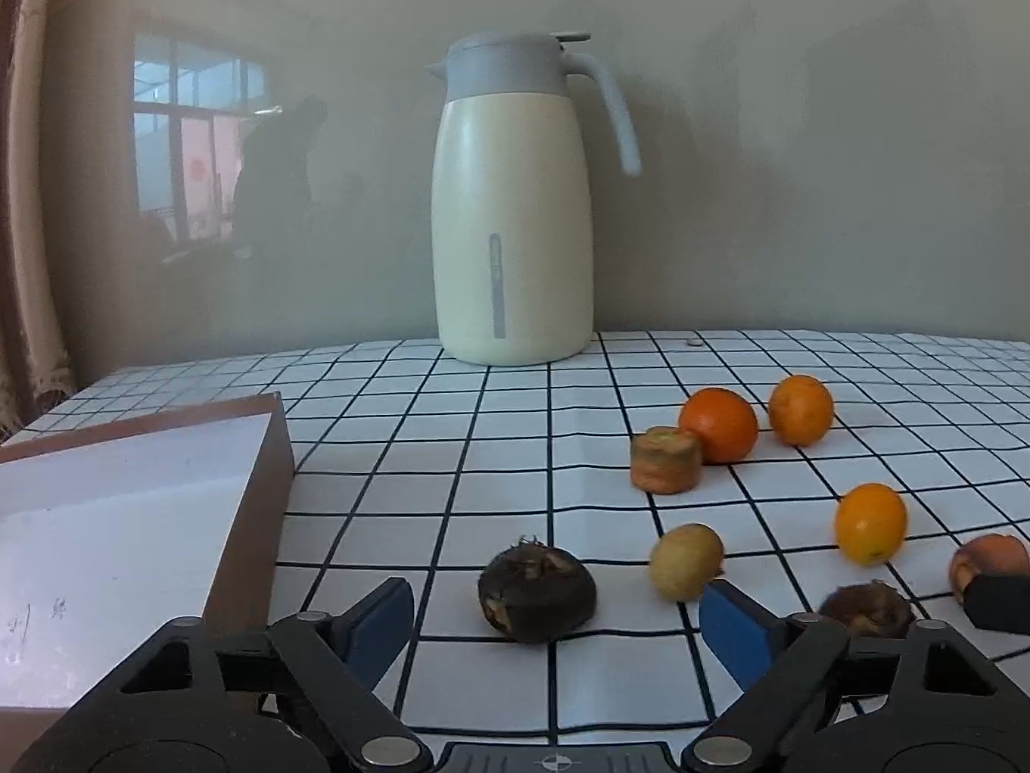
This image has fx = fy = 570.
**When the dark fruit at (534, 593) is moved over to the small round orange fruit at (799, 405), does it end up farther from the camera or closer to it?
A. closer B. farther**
B

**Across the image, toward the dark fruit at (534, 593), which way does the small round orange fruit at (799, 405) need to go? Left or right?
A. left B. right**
A

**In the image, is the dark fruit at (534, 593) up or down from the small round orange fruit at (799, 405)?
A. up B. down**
B

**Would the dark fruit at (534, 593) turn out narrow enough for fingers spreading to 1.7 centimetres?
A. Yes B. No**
B

